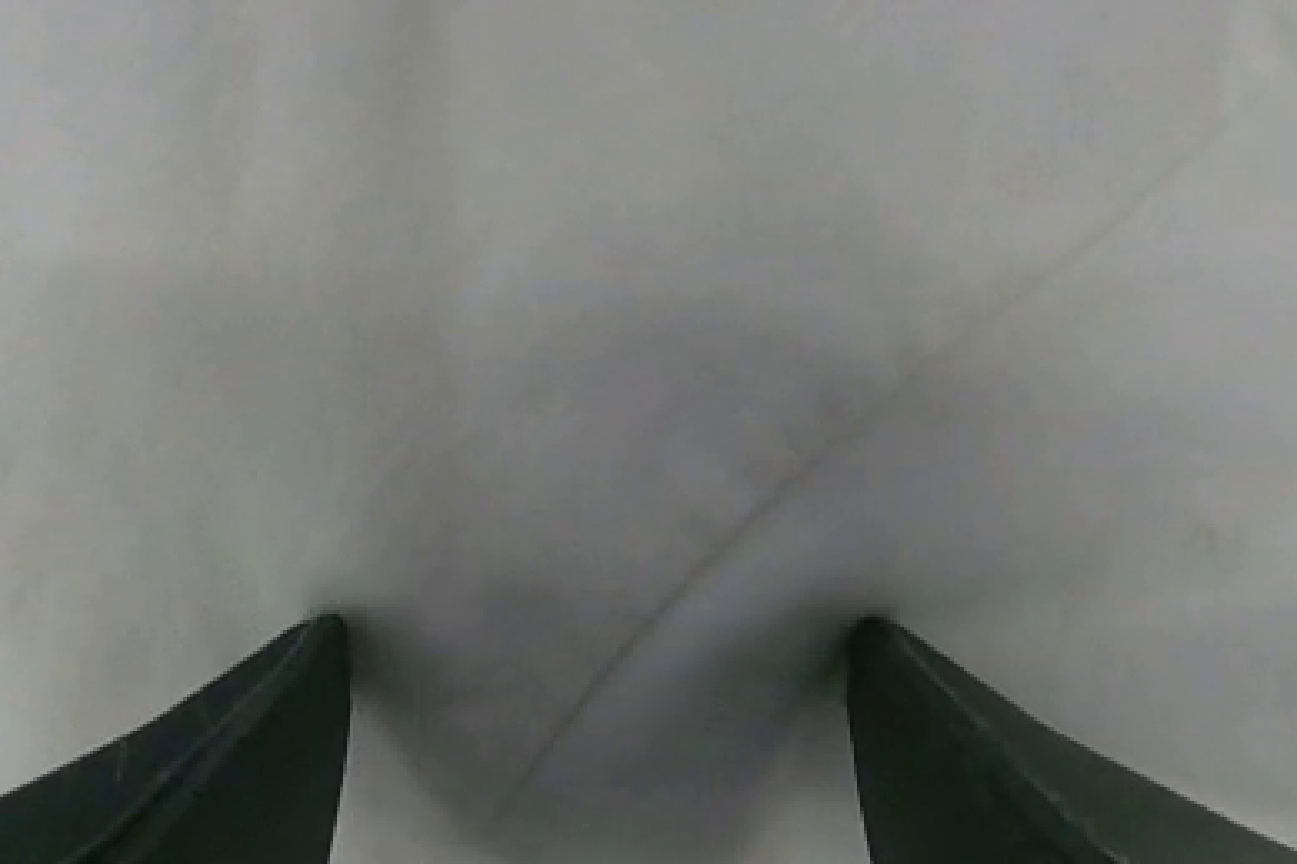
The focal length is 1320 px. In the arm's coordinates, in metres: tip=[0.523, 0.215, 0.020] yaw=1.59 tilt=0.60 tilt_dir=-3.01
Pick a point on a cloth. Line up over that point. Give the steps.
Cloth: at (605, 181)
Going straight down, the gripper lands at: (595, 640)
Error right in the image ≈ 0.002 m
Error up in the image ≈ 0.052 m
Image right, in the arm's axes = (cos(yaw), sin(yaw)) = (cos(1.59), sin(1.59)) = (-0.019, 1.000)
Image up, in the arm's axes = (-sin(yaw), cos(yaw)) = (-1.000, -0.019)
Move = error right · image right + error up · image up = 0.002 · (-0.019, 1.000) + 0.052 · (-1.000, -0.019) = (-0.052, 0.001) m
Target = tip + move = (0.523, 0.215) + (-0.052, 0.001) = (0.471, 0.216) m
Distance to move = √((-0.052)² + 0.001²) = 0.052 m
Lined up to begin with (within 0.02 m)? 0.052 ≥ 0.02, so no
